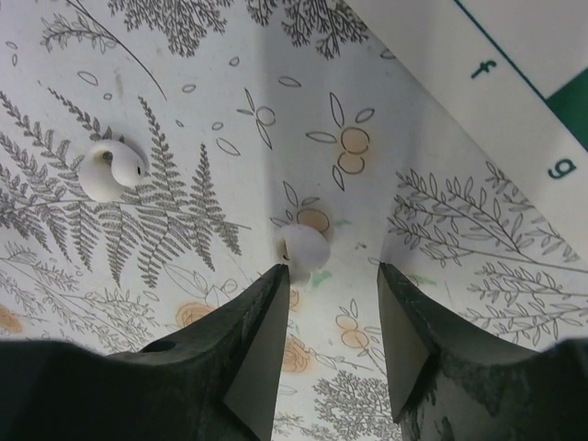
Which of the point at 369,100 and the point at 363,369 is at the front, depth-wise?
Answer:
the point at 369,100
What's nearer the camera in this picture, the point at 501,60 or the point at 417,204?
Answer:
the point at 501,60
Camera-to-point at 436,237 range, in centimeters?
Answer:
~13.3 cm
From this vantage point, how far off is the point at 56,324, in centimeters?
Answer:
~27.0 cm
Measure the point at 56,324 to the point at 363,369, straight line. Measure in centimeters.
Answer:
~20.4 cm
